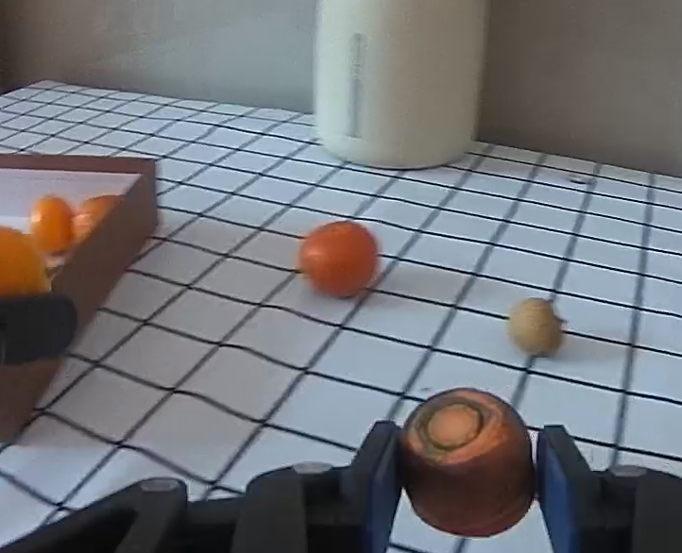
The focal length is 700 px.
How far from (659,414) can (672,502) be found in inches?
9.35

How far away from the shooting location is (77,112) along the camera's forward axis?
2.270 ft

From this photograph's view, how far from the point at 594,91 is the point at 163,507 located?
58.0 centimetres

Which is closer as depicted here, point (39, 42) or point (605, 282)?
point (605, 282)

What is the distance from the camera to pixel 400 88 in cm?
51.6

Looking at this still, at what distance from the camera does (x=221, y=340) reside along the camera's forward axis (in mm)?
351

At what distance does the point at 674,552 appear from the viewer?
0.223 ft

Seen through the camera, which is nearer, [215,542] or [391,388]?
[215,542]

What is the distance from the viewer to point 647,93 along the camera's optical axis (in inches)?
21.94

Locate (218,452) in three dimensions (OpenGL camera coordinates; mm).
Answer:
(-51, -71, -280)

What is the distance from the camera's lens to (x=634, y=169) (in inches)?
22.30

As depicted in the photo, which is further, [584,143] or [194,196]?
[584,143]

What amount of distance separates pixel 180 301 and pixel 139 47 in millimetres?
498

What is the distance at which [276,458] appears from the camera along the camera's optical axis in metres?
0.28

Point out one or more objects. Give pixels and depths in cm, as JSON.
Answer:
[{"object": "box", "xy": [110, 238], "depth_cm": 38.0}, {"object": "carrot stub", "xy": [467, 464], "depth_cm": 12.8}]

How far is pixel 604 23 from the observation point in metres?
0.55

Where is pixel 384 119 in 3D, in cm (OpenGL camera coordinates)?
(3.2, 12.0, -52.9)

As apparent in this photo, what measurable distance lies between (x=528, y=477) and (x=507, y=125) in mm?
538
